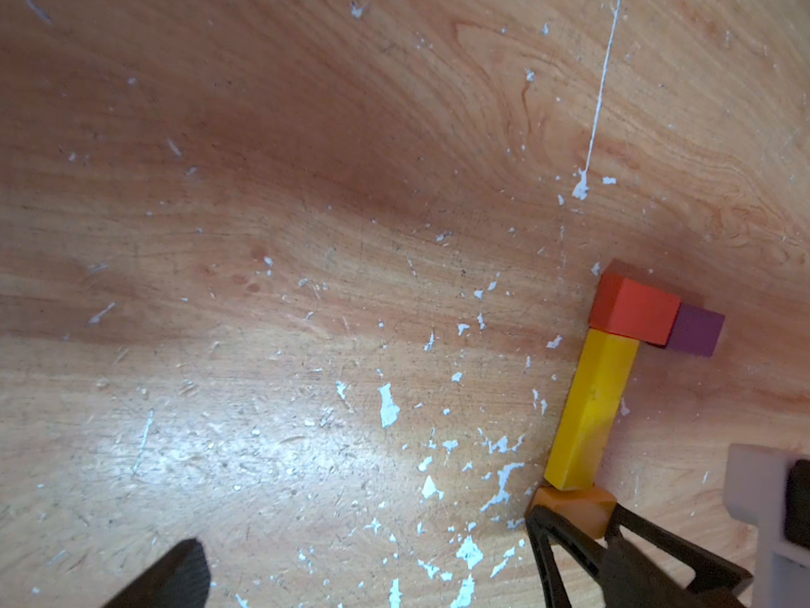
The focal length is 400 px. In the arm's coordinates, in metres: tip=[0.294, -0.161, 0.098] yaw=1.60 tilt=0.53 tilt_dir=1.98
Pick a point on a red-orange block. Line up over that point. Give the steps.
Red-orange block: pixel (633, 309)
Spot straight below the gripper: (305, 413)
Error right in the image ≈ 0.181 m
Error up in the image ≈ 0.024 m
Image right, in the arm's axes = (cos(yaw), sin(yaw)) = (cos(1.60), sin(1.60)) = (-0.029, 1.000)
Image up, in the arm's axes = (-sin(yaw), cos(yaw)) = (-1.000, -0.029)
Move = error right · image right + error up · image up = 0.181 · (-0.029, 1.000) + 0.024 · (-1.000, -0.029) = (-0.029, 0.180) m
Target = tip + move = (0.294, -0.161) + (-0.029, 0.180) = (0.265, 0.019) m
Length of the move = √((-0.029)² + 0.180²) = 0.182 m
Lined up before moving (within 0.02 m)? 0.182 ≥ 0.02, so no
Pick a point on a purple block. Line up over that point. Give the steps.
Purple block: pixel (696, 331)
Spot straight below the gripper: (305, 413)
Error right in the image ≈ 0.250 m
Error up in the image ≈ 0.002 m
Image right, in the arm's axes = (cos(yaw), sin(yaw)) = (cos(1.60), sin(1.60)) = (-0.029, 1.000)
Image up, in the arm's axes = (-sin(yaw), cos(yaw)) = (-1.000, -0.029)
Move = error right · image right + error up · image up = 0.250 · (-0.029, 1.000) + 0.002 · (-1.000, -0.029) = (-0.009, 0.250) m
Target = tip + move = (0.294, -0.161) + (-0.009, 0.250) = (0.285, 0.089) m
Length of the move = √((-0.009)² + 0.250²) = 0.250 m
Lined up before moving (within 0.02 m)? 0.250 ≥ 0.02, so no
